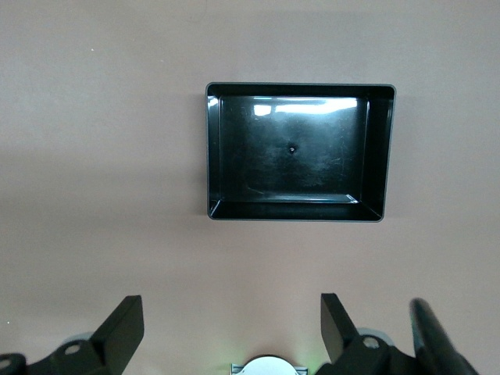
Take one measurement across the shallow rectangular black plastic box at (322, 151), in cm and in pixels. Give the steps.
True span ≈ 33.4 cm
Endpoints: (207, 150), (388, 153)
Apparent span = √((388 − 207)² + (153 − 150)²) = 181 px
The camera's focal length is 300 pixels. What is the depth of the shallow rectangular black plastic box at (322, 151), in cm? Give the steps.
Distance from the camera = focal length × true span ÷ apparent span = 300 × 33.4 ÷ 181 = 55.4 cm
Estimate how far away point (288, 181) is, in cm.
63.8
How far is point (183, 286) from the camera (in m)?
0.69
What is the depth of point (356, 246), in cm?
66.0
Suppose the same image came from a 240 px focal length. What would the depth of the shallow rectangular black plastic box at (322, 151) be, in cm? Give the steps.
Distance from the camera = focal length × true span ÷ apparent span = 240 × 33.4 ÷ 181 = 44.3 cm
